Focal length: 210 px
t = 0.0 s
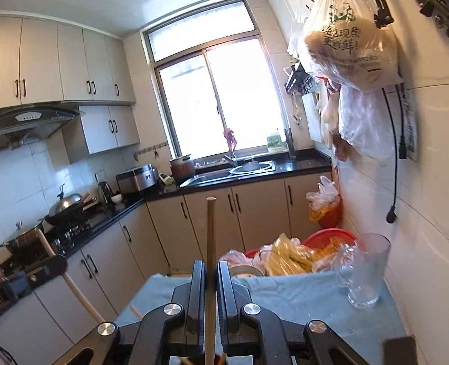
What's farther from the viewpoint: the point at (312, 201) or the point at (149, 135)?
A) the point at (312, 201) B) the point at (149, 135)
B
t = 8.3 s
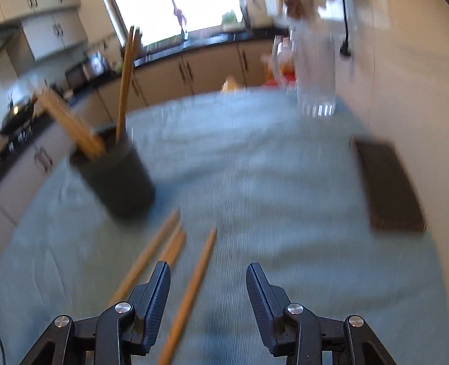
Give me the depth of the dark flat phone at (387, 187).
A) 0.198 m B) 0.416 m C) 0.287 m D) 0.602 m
A
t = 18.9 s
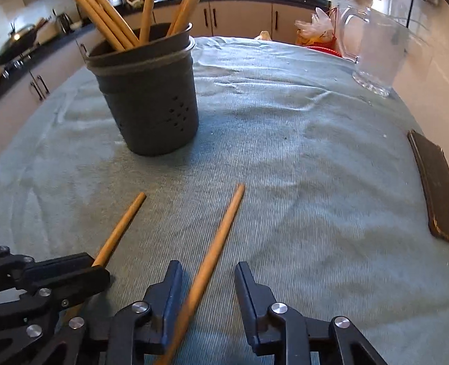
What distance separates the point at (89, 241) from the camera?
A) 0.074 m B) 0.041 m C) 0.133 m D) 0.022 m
C
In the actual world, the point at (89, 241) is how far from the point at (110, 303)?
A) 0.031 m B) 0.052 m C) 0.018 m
B
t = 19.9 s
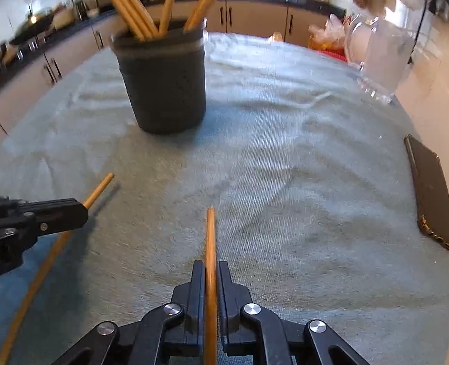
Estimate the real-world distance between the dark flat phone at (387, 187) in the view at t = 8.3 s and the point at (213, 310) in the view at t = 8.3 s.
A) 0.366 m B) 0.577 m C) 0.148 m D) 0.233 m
D
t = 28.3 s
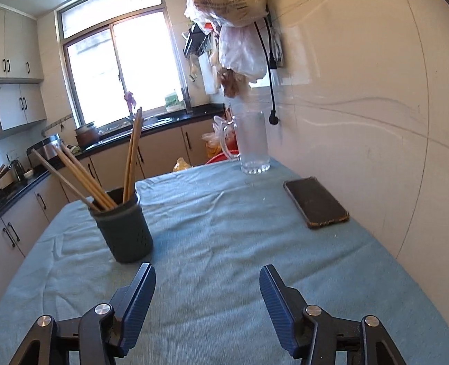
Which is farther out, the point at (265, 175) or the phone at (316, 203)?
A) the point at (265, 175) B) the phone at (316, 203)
A
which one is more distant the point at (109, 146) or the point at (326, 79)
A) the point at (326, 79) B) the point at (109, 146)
B
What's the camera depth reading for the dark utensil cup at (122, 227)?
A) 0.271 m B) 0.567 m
A
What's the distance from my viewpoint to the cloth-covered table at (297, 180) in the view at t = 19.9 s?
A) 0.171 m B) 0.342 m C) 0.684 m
A
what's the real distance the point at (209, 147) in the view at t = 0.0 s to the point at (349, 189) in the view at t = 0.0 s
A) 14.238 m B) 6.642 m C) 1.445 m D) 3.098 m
C
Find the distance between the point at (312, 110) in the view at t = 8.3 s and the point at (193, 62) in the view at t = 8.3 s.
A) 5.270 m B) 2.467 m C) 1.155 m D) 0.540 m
C
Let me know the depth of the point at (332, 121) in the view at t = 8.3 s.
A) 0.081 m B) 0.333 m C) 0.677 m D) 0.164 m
B
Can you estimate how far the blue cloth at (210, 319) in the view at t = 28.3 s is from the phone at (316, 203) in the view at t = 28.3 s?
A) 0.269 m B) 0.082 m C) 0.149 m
A
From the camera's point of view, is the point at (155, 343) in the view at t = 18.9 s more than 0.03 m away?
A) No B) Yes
B
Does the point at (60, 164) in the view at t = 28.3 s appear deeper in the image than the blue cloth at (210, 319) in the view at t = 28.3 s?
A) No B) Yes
B
